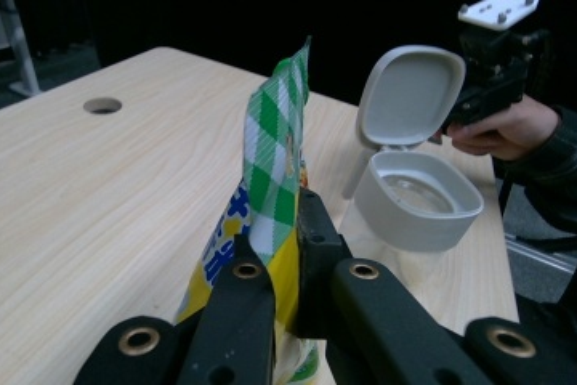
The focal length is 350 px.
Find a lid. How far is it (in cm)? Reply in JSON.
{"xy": [414, 82], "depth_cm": 26.0}
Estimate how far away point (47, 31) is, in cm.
212.2
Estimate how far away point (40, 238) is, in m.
0.295
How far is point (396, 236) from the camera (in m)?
0.244
